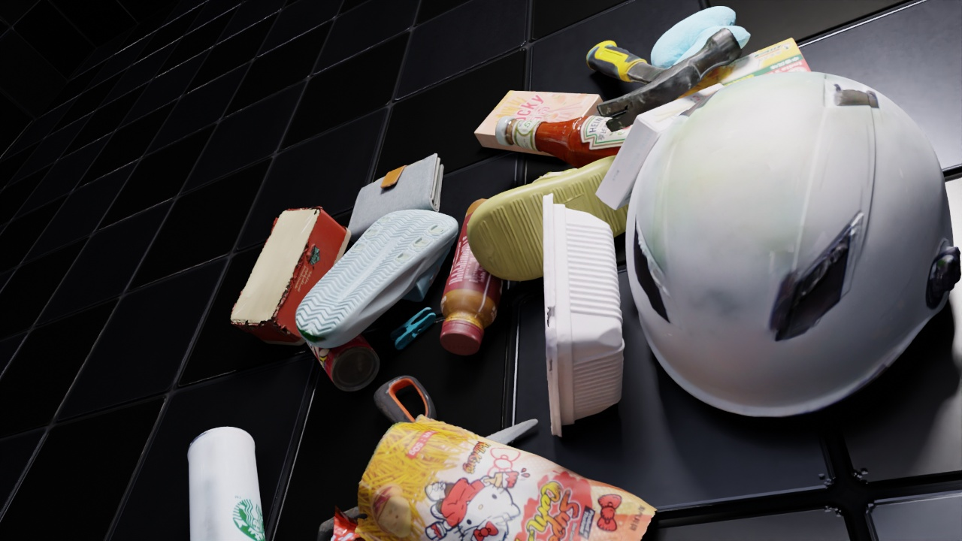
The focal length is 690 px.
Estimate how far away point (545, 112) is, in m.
0.855
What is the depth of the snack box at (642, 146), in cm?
62.4
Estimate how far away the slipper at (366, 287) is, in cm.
76.4
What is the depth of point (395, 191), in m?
0.893
